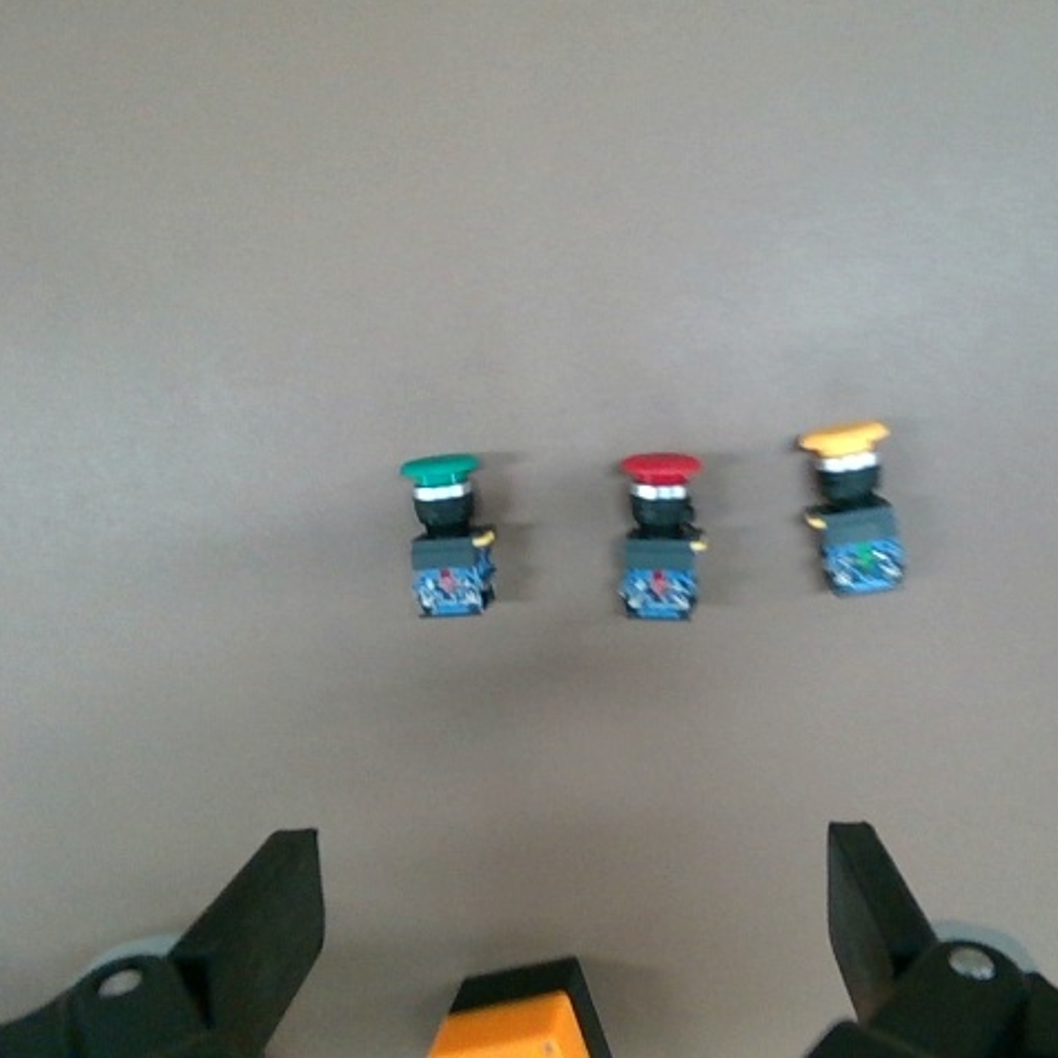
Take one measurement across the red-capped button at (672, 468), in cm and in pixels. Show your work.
True size: about 3.7 cm
Opposite edges: (622, 468), (700, 468)
Apparent size = 700 - 622 = 78 px
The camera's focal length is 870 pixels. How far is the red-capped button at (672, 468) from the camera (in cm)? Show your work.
Distance = focal length * true size / apparent size = 870 * 3.7 / 78 = 41.3 cm
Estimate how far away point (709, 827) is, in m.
0.455
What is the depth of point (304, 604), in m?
0.463
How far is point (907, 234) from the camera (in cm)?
39.9
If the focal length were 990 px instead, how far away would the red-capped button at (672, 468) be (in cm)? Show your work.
Distance = focal length * true size / apparent size = 990 * 3.7 / 78 = 47.0 cm
